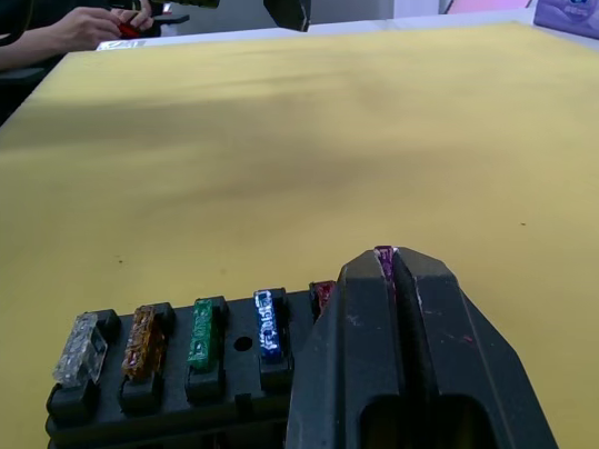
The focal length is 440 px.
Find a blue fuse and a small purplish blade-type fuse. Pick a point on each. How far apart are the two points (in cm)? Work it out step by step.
Blue fuse: pixel (270, 343), depth: about 10.9 cm
Small purplish blade-type fuse: pixel (82, 358), depth: about 10.7 cm
Offset across the image: about 4.6 cm
Depth offset = 10.9 - 10.7 = 0.2 cm
Distance = sqrt(offset across the image^2 + depth offset^2) = sqrt(4.6^2 + 0.2^2) = 4.6 cm
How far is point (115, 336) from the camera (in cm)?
12.3
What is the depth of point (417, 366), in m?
0.065
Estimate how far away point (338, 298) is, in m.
0.081
